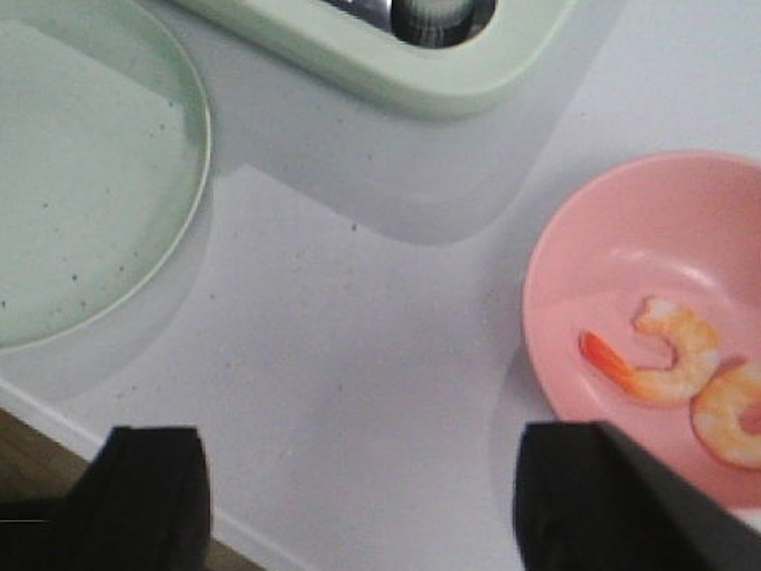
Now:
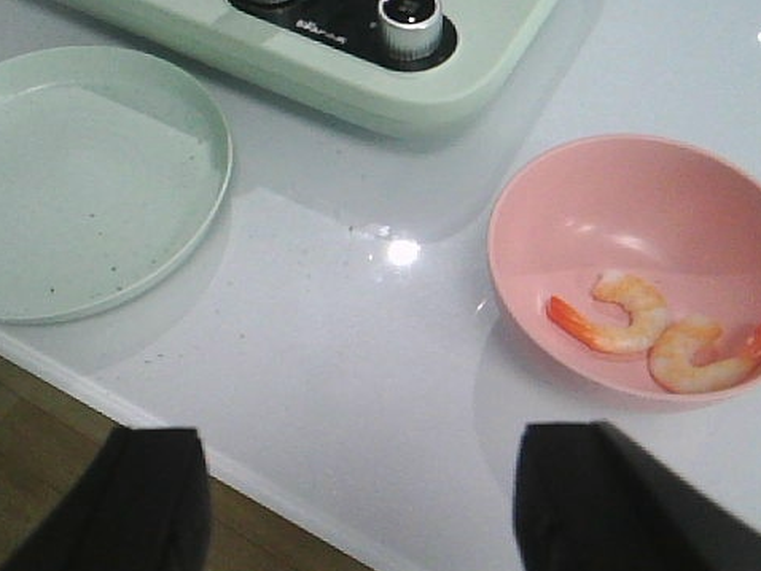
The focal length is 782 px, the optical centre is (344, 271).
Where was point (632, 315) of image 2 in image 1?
[677, 353]
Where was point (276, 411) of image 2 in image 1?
[268, 458]
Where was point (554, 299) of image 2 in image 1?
[590, 336]
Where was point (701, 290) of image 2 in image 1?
[760, 329]
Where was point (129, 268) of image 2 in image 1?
[94, 277]
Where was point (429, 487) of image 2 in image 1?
[437, 552]
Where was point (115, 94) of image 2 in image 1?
[64, 33]
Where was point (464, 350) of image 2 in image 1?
[481, 386]
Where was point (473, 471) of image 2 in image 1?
[487, 534]
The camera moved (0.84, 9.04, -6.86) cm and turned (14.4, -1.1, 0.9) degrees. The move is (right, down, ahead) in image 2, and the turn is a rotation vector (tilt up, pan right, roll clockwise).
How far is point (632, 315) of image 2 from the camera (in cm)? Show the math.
Same point in image 1: (677, 353)
Lens distortion: small
With the camera's turn undone = (677, 353) rotated by (-14.4, 1.1, -0.9) degrees = (719, 557)
Disparity in y = 557 - 315 = 242 px
Pixels from centre = 557 - 271 = 286 px
Depth = (focal length · move down - pixels from centre · move ahead) / disparity = (782 · 9.04 - 286 · (-6.86)) / 242 = (7069.28 - (-1961.96)) / 242 = 9031.24 / 242 = 37.3 cm
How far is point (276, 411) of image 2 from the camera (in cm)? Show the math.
Same point in image 1: (268, 458)
Lens distortion: small
With the camera's turn undone = (268, 458) rotated by (-14.4, 1.1, -0.9) degrees = (281, 685)
Disparity in y = 685 - 411 = 274 px
Pixels from centre = 685 - 271 = 414 px
Depth = (focal length · move down - pixels from centre · move ahead) / disparity = (782 · 9.04 - 414 · (-6.86)) / 274 = (7069.28 - (-2840.04)) / 274 = 9909.32 / 274 = 36.2 cm
